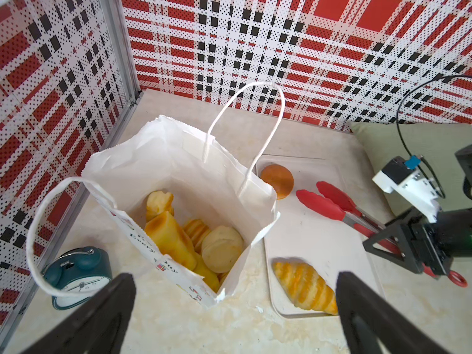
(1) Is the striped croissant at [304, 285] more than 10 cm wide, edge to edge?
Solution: No.
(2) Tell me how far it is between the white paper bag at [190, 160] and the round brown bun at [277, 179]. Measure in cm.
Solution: About 27.7 cm, straight-line.
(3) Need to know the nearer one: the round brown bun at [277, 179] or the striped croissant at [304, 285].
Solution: That's the striped croissant.
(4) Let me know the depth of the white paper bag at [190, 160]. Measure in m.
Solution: That's 0.344 m.
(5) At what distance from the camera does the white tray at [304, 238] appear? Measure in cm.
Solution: The camera is 52.1 cm from the white tray at [304, 238].
